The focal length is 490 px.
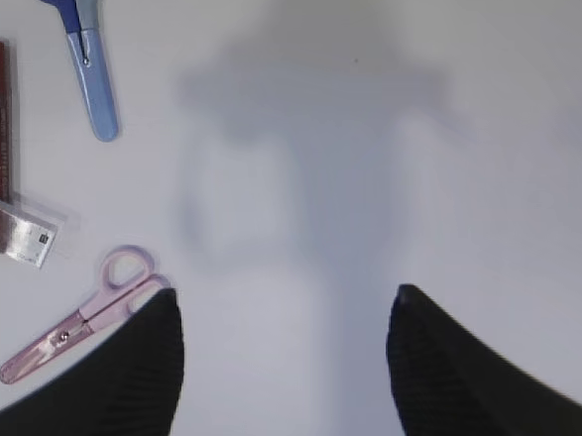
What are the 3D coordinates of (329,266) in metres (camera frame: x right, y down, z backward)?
(0.025, 0.031, -0.320)

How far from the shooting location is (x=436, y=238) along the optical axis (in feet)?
1.046

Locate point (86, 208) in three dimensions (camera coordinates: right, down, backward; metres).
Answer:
(-0.132, -0.006, -0.316)

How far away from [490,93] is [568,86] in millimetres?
50

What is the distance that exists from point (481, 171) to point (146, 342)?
0.899 ft

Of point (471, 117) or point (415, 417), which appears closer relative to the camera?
point (415, 417)

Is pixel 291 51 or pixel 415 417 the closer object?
pixel 415 417

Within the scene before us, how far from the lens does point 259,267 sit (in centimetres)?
32.0

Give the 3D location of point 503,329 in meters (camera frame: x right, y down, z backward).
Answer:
(0.139, 0.073, -0.324)

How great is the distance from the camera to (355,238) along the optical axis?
319 mm

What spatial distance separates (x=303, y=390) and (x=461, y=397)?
263 millimetres

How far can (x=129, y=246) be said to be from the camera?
1.043 feet

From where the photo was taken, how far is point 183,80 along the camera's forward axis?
30.8 cm

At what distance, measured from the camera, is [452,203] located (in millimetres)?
317

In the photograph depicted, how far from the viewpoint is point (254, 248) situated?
319mm

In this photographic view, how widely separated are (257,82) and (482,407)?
0.268 metres

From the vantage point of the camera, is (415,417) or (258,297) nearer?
(415,417)

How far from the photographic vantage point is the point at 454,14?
1.001 ft

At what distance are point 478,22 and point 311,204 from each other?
156 millimetres

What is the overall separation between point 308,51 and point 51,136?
0.174m

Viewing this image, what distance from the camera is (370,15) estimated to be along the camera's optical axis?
305 millimetres
